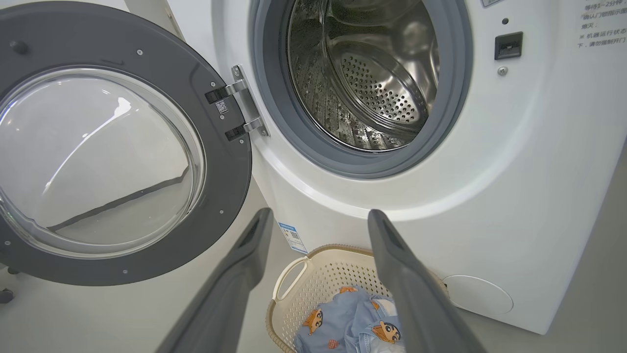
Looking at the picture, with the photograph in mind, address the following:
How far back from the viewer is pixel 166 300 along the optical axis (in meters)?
0.70

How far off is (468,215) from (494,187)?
0.06 metres

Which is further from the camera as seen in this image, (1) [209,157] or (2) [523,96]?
(1) [209,157]

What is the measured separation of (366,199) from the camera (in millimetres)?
436

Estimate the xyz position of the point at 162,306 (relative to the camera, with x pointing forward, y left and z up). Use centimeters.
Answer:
(68.3, 42.7, -37.2)

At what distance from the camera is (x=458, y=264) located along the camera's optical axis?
37.2cm

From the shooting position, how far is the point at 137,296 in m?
0.74

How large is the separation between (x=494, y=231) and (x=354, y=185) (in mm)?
213

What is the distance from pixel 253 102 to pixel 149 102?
0.545ft

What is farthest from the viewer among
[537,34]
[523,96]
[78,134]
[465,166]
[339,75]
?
[339,75]

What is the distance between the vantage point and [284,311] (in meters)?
0.45

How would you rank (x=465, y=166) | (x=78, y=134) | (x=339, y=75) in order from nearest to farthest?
(x=465, y=166) → (x=78, y=134) → (x=339, y=75)

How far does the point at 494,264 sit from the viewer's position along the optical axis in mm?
333

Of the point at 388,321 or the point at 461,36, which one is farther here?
the point at 388,321

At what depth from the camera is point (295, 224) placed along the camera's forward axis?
0.61 meters

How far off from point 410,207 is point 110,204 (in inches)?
19.45

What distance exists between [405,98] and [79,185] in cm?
68.4

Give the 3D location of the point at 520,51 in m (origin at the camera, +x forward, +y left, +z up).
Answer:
(0.206, -0.187, 0.112)

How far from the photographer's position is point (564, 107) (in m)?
0.20

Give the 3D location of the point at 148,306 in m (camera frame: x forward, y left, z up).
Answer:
(0.697, 0.480, -0.381)

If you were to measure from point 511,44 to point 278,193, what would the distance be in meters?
0.47

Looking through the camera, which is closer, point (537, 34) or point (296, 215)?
point (537, 34)

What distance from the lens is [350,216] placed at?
459mm
